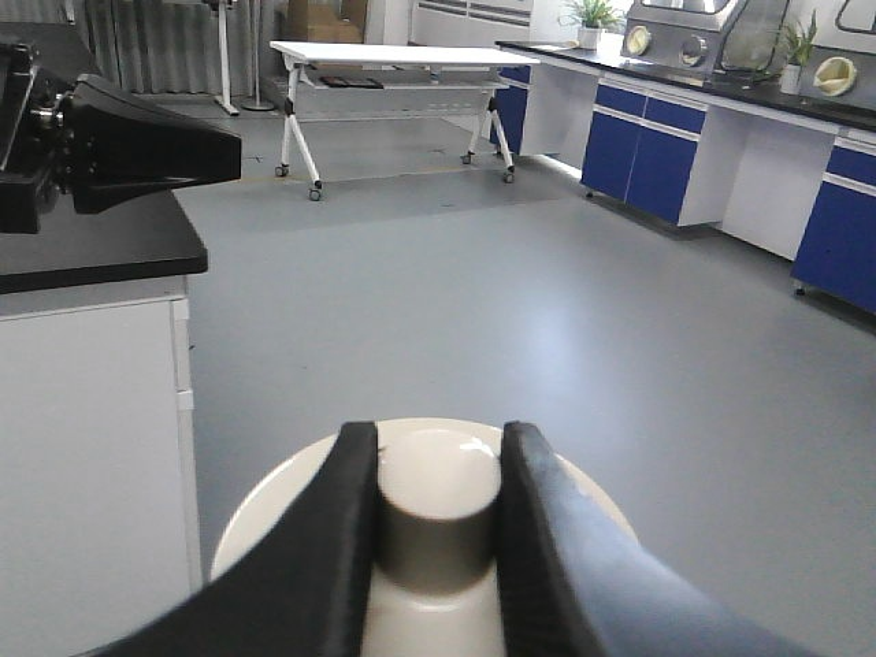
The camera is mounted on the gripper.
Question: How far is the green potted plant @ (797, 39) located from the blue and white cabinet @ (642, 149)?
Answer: The blue and white cabinet @ (642, 149) lies at a distance from the green potted plant @ (797, 39) of about 32.7 inches.

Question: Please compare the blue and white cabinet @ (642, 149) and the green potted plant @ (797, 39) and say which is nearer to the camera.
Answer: Of the blue and white cabinet @ (642, 149) and the green potted plant @ (797, 39), the shallower in depth is the green potted plant.

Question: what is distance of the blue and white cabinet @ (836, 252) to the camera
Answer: The distance from the camera to the blue and white cabinet @ (836, 252) is 108.5 inches.

